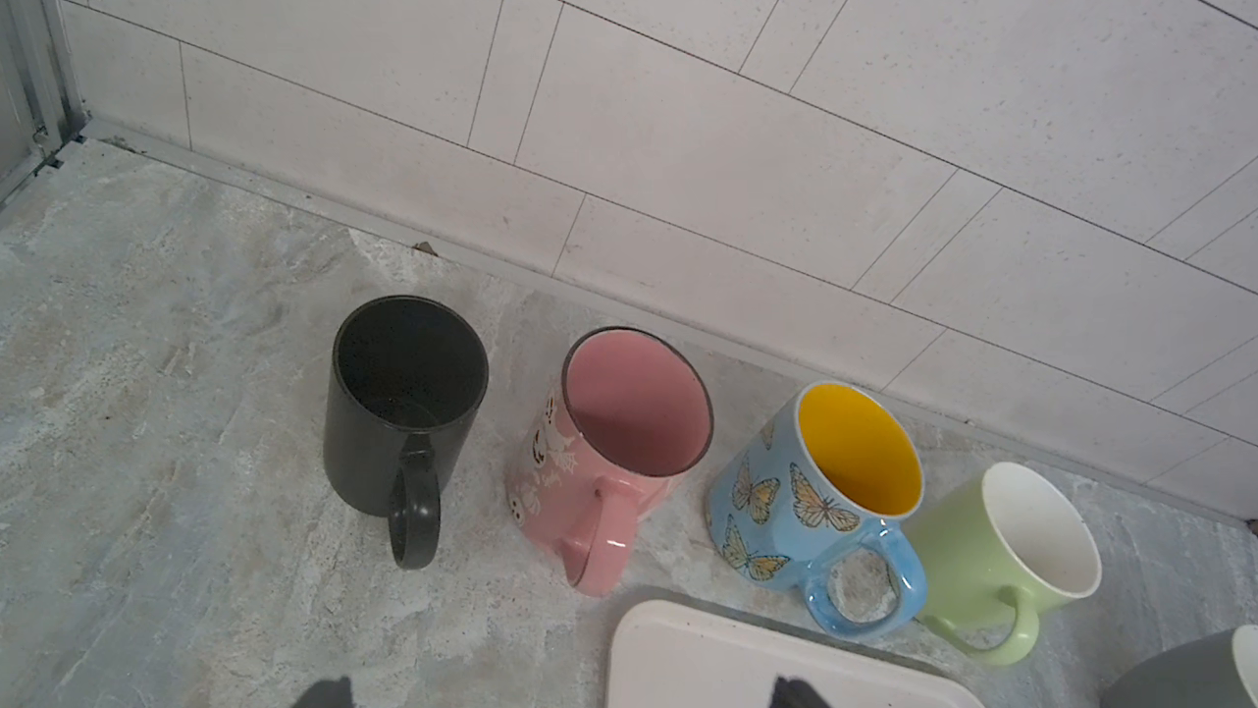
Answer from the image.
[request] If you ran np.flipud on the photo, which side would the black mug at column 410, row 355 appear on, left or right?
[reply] left
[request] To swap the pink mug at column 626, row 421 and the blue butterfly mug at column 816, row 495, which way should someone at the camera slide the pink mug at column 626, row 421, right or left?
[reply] right
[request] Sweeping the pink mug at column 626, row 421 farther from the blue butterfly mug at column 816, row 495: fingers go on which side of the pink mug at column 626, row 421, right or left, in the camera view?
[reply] right
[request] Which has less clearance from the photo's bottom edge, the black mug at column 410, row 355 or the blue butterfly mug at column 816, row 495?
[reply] the blue butterfly mug
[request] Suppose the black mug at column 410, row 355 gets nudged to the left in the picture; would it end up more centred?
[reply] no
